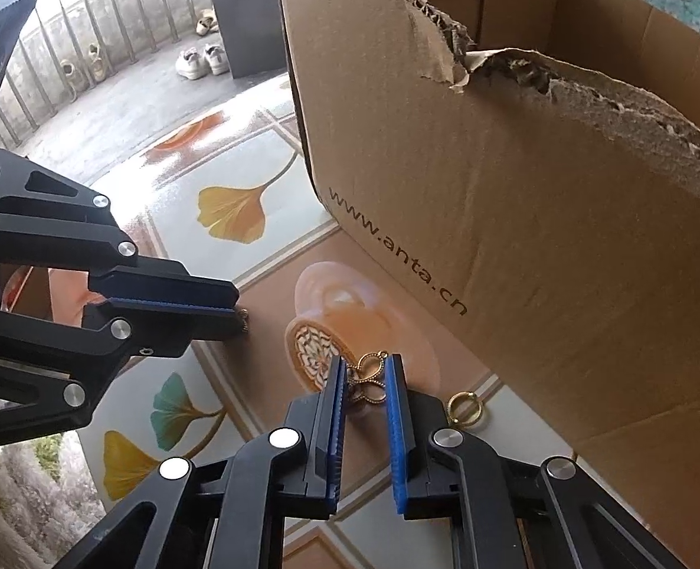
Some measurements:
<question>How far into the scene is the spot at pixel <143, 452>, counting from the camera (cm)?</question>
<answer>11.5</answer>
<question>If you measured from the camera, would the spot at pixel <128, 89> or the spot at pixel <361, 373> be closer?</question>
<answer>spot at pixel <361, 373></answer>
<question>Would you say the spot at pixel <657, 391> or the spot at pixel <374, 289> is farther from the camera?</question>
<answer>spot at pixel <374, 289></answer>
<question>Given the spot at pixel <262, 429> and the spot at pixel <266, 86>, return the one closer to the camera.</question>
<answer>spot at pixel <262, 429></answer>
